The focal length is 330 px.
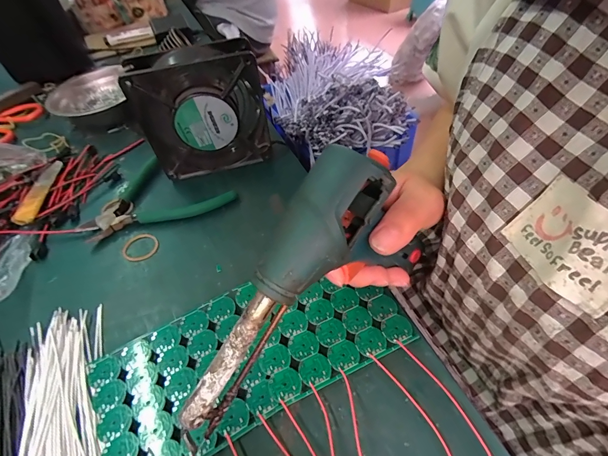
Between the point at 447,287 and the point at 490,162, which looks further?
the point at 447,287

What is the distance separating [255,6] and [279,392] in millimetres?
1319

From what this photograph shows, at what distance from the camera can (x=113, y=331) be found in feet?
0.831

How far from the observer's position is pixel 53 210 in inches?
13.19

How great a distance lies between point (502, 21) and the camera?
20.2cm

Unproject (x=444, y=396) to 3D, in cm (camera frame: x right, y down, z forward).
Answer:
(9.0, 10.8, 21.0)

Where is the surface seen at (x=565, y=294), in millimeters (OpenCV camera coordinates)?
(117, 30, 147)

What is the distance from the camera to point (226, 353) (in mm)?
171

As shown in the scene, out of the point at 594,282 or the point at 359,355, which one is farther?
the point at 359,355

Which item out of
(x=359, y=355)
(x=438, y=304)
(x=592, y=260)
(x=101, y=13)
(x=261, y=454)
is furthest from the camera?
(x=101, y=13)

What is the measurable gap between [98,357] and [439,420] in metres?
0.235

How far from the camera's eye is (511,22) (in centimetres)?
19.6

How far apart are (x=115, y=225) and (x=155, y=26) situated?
0.461m

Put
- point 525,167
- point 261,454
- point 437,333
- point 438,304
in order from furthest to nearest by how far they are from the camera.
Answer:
point 437,333, point 438,304, point 261,454, point 525,167

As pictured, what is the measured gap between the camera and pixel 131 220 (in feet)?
1.060

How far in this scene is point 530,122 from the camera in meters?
0.176

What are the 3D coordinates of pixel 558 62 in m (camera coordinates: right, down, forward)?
(0.131, -0.086, 0.170)

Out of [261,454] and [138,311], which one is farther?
[138,311]

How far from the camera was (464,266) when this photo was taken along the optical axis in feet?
0.665

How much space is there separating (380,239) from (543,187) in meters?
0.086

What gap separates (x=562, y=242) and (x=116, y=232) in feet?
1.142

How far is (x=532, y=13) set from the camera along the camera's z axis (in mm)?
185

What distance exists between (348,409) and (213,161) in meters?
0.290
